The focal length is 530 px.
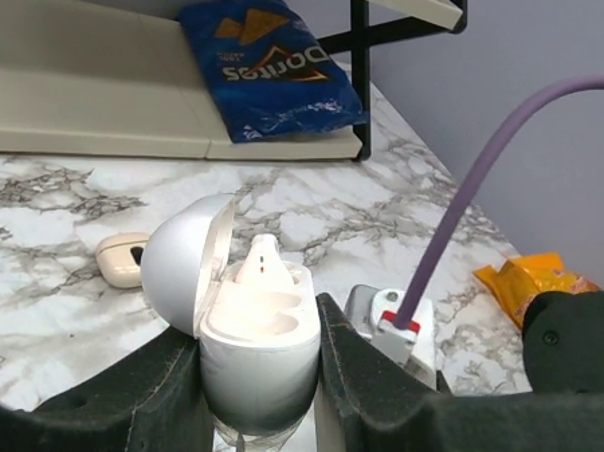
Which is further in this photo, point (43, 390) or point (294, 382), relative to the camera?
point (43, 390)

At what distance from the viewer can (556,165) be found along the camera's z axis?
2.600 feet

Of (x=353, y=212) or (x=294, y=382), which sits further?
(x=353, y=212)

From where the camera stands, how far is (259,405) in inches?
3.85

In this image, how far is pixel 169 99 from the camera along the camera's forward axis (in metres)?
0.57

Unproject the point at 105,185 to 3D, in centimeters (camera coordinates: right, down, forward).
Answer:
(-17.7, -3.6, 46.9)

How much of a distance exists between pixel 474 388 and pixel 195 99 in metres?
0.43

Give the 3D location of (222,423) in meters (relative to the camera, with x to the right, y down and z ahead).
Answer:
(-0.016, 0.041, 0.107)

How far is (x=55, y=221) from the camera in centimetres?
41.5

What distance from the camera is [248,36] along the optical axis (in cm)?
68.6

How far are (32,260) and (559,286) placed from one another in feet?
1.85

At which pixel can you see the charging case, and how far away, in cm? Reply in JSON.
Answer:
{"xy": [255, 337], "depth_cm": 9.6}

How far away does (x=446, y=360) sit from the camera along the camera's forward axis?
539 mm

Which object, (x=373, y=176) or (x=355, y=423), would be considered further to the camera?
(x=373, y=176)

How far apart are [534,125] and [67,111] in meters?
0.66

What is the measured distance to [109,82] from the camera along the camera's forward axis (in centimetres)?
53.5

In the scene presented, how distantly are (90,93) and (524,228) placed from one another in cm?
66.0

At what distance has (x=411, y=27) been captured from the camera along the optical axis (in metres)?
0.64
